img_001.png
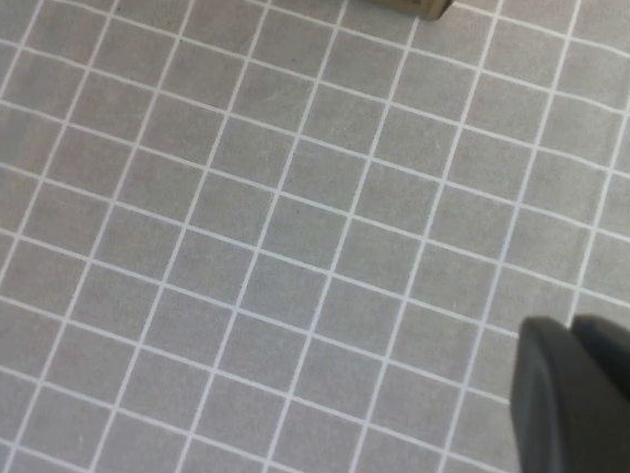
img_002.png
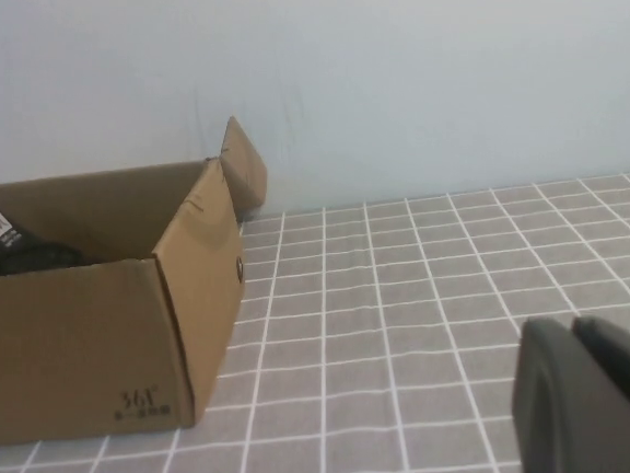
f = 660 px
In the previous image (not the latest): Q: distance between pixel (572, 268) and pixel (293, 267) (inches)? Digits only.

6.7

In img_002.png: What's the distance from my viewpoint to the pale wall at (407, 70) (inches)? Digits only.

29.0

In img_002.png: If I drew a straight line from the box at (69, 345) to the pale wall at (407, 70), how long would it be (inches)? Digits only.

19.0

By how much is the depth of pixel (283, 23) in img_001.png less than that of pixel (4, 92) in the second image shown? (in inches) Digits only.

12.7

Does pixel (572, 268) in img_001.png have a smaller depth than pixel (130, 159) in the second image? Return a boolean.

True

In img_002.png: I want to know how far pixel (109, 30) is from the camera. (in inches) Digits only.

28.7

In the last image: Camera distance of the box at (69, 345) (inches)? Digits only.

16.2

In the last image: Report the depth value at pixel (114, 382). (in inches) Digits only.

16.7

